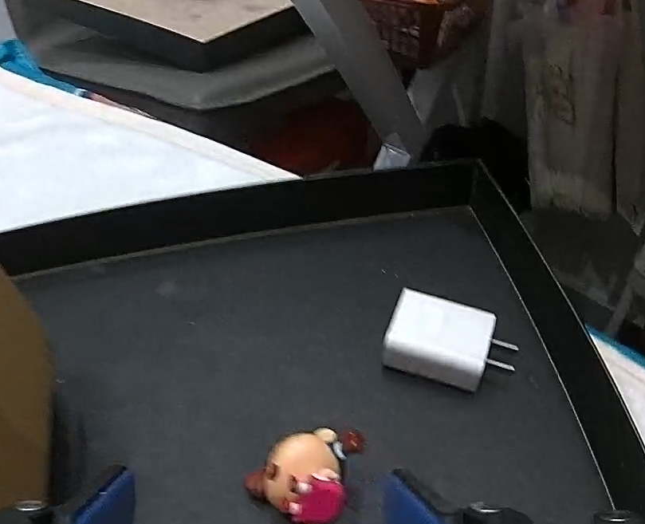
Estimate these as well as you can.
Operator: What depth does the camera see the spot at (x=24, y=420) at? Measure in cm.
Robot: 19.1 cm
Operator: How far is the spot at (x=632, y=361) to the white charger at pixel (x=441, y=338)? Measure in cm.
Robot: 10.6 cm
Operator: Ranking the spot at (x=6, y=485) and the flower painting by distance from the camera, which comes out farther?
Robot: No flower painting in this image
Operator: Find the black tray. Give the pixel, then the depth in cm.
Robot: (x=241, y=319), 29.4 cm
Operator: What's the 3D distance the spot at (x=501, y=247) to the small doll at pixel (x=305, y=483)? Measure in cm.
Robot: 18.8 cm
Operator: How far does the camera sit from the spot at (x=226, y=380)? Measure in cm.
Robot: 26.7 cm
